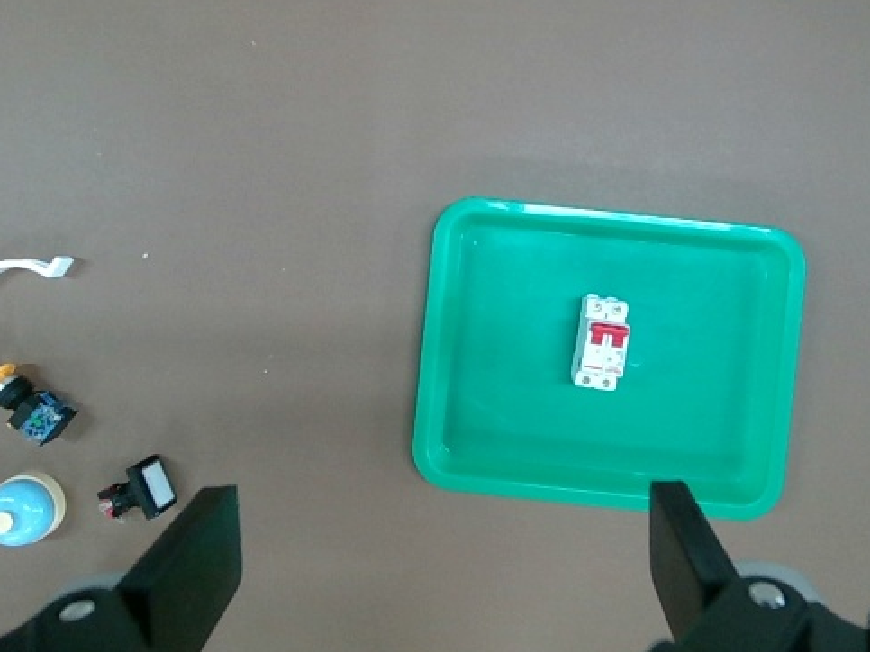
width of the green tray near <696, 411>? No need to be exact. Approximately 33 centimetres.
